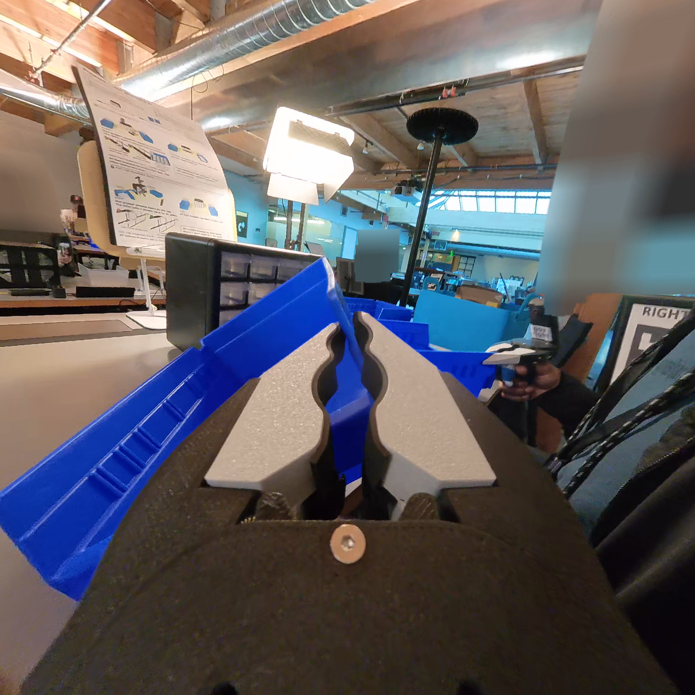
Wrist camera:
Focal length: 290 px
How much more remote from the camera is point 412,299 than point 537,75? Reply in plain English.
About 2.24 m.
Give me the depth of point 86,14. Reply in plain English.
3.12 m.
Find the distance between point 477,38 and the camera. Reply in plain English.
Roughly 1.86 m from the viewpoint.
Say how far point 86,14 is from point 537,75. Reply in plain English.
Just about 4.70 m.
Please report the distance between the lens and point 88,155. Reply in plain English.
About 0.61 m.
How far does the camera sit from point 549,29? Reply in plain English.
1.67 m, roughly.
